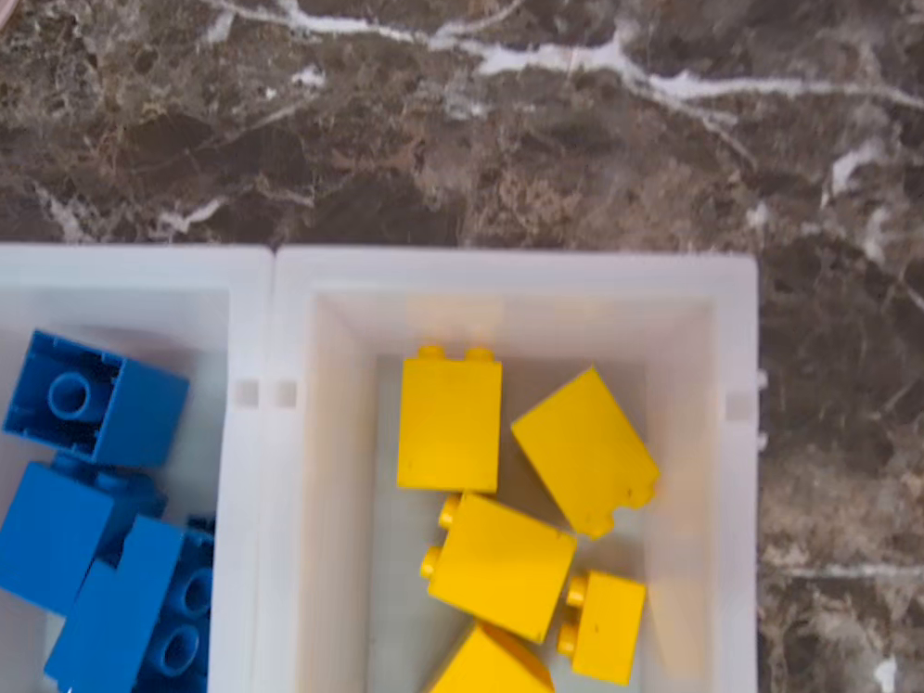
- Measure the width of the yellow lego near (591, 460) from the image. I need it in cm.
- 3.2 cm.
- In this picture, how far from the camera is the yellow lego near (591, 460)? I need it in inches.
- 7.7 in.
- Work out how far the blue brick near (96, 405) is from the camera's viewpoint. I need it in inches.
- 7.7 in.
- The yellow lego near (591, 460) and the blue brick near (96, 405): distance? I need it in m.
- 0.156 m.
